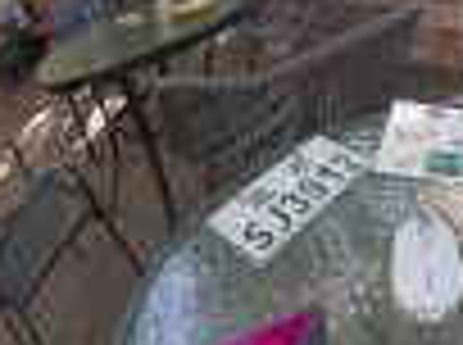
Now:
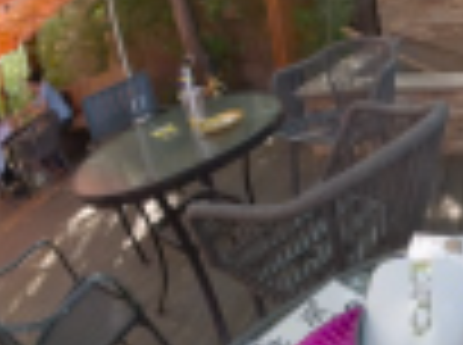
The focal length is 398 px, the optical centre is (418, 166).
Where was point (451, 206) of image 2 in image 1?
hidden
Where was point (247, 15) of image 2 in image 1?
out of view
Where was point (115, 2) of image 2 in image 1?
out of view
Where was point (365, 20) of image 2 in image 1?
out of view
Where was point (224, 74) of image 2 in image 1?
out of view
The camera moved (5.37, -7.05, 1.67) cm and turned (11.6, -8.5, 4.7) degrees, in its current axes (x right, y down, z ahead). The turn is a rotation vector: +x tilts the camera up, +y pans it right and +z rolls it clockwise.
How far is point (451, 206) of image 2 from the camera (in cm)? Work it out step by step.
Same point in image 1: hidden, so can't triangulate
Depth by eye ~ 191.1 cm
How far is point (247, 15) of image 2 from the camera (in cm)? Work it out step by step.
Same point in image 1: out of view, so can't triangulate
Depth by eye ~ 397.7 cm
